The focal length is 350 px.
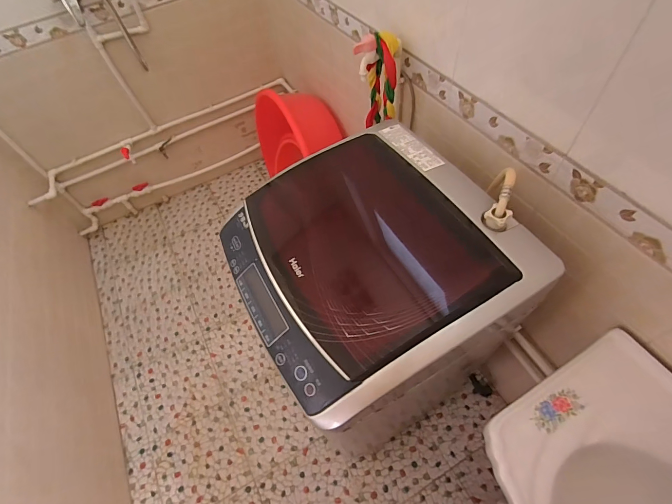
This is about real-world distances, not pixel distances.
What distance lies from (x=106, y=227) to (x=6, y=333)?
96.4cm

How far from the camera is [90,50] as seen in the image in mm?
1347

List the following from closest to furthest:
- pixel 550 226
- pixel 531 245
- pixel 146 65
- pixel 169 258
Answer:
pixel 531 245, pixel 550 226, pixel 146 65, pixel 169 258

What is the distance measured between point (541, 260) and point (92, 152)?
6.065 ft

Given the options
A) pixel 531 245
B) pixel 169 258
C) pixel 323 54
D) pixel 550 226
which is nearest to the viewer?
pixel 531 245

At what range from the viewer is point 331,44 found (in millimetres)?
1221

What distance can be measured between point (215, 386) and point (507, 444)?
1.151m

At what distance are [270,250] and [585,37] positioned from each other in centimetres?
60.9

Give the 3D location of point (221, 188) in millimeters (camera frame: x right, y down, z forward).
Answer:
(-674, -373, 2062)

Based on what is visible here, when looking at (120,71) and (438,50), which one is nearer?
(438,50)

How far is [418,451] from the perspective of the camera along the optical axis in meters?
1.241

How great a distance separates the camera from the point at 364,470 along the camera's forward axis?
3.992 ft

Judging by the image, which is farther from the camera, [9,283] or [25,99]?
[25,99]

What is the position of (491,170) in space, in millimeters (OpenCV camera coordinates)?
(359, -190, 813)

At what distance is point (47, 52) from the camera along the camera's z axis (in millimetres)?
1302

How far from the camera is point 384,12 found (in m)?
0.916

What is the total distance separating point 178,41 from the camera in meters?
1.498

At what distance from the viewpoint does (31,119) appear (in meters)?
1.416

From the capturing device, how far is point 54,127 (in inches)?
58.10

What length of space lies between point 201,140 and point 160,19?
1.846ft

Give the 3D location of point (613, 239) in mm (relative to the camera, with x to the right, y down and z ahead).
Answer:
(492, -23, 621)

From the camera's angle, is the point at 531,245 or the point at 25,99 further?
the point at 25,99

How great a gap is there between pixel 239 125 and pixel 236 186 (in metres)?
0.343
